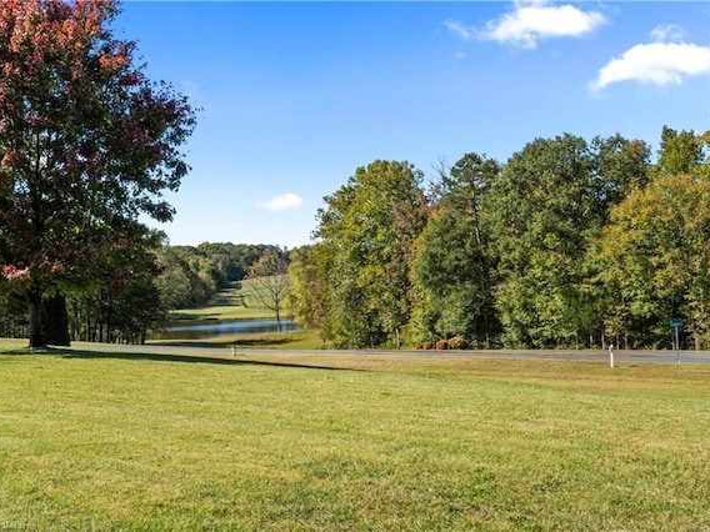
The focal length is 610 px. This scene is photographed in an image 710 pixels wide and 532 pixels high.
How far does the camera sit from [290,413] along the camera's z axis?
9846mm

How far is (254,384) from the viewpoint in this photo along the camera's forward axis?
13562 mm

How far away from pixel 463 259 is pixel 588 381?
23675mm

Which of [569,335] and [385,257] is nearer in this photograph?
[569,335]

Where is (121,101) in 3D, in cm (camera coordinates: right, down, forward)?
(-701, -495, 1862)

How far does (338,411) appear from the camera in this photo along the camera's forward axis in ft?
33.5

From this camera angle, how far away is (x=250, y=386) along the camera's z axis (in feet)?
43.0

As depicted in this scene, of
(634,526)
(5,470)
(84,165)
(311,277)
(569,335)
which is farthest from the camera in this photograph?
(311,277)

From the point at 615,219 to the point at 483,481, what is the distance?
40.0 metres

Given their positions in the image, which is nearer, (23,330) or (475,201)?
(475,201)

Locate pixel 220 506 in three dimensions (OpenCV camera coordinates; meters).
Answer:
(-1.19, 2.14, 5.47)

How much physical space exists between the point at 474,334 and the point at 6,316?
145 feet

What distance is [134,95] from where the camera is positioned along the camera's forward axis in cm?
1900

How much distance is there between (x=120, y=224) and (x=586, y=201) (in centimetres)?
3581

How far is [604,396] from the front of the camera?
1437 centimetres

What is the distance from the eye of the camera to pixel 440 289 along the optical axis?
1884 inches

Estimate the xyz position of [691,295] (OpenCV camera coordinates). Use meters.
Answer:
(21.32, 1.86, 38.12)

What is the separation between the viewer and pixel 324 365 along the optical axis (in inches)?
1284

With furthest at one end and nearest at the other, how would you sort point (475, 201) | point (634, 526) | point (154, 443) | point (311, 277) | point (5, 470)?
point (311, 277) > point (475, 201) > point (154, 443) > point (5, 470) > point (634, 526)

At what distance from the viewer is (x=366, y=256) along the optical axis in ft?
179

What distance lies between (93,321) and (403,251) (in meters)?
37.1

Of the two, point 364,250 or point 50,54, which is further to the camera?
point 364,250

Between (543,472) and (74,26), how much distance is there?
17.1 metres
